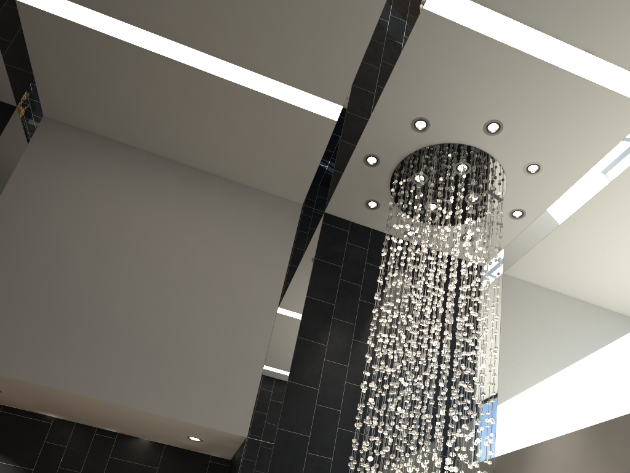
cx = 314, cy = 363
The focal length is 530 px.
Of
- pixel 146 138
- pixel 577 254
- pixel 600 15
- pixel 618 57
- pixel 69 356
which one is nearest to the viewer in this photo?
pixel 600 15

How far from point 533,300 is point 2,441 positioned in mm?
6959

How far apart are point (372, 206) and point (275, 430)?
307cm

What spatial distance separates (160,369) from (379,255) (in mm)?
3147

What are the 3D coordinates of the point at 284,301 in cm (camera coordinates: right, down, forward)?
(-36, -74, 626)

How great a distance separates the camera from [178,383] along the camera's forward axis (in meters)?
5.57

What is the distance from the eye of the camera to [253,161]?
20.7ft

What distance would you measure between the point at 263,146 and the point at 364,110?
129 centimetres

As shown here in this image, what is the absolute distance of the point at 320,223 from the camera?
6.80 meters

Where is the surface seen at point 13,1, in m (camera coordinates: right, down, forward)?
(-2.84, -3.40, 4.99)

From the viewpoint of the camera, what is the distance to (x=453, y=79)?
4.90 metres

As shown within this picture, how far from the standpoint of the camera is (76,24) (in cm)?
508

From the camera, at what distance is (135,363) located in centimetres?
552

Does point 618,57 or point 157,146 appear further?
point 157,146

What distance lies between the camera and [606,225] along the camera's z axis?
622 cm

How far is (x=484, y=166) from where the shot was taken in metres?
5.56

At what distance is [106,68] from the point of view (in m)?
5.48

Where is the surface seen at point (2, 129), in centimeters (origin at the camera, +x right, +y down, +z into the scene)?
(-355, -267, 603)

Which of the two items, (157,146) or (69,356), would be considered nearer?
(69,356)

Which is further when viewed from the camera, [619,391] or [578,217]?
[619,391]

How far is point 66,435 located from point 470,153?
220 inches

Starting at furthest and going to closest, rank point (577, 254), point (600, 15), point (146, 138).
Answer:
point (577, 254) > point (146, 138) > point (600, 15)

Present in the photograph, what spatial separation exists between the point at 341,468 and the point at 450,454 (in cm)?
164
